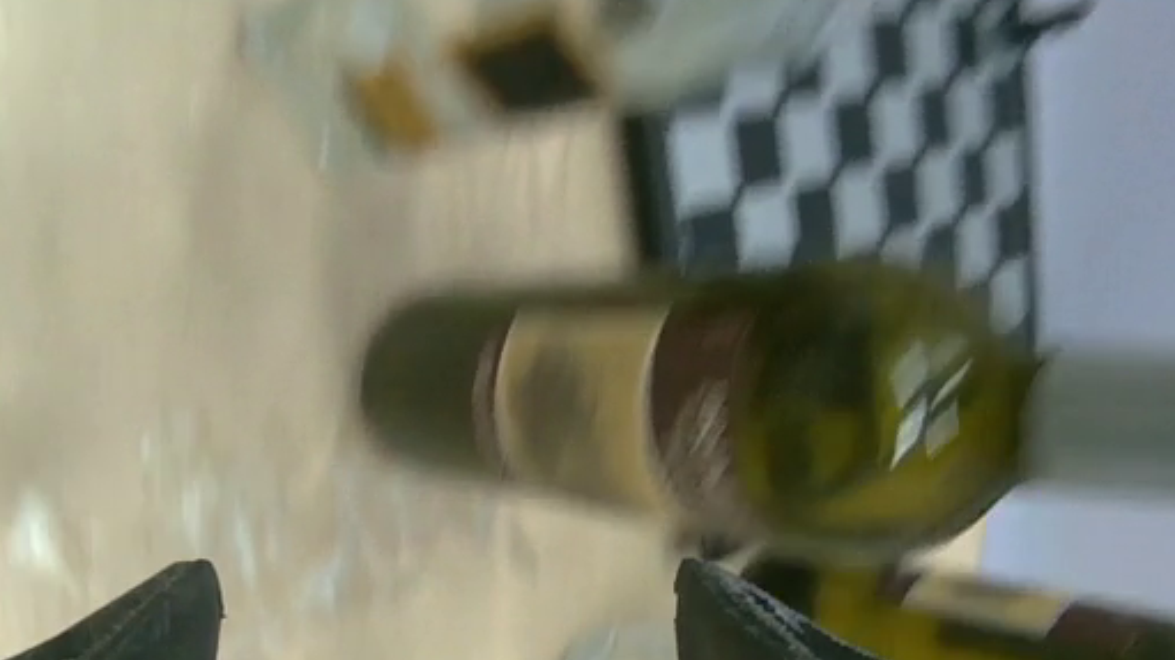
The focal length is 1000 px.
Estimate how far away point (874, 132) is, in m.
0.485
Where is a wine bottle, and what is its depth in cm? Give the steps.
Location: (803, 408)
Edges: (875, 557), (899, 268)
Span in the image = sqrt((899 - 875)^2 + (557 - 268)^2) = 290 px
Real span ≈ 6.3 cm
Depth = focal length * real span / span in the image = 1000 * 6.3 / 290 = 21.7 cm
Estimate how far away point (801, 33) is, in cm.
19.8
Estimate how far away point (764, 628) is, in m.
0.114
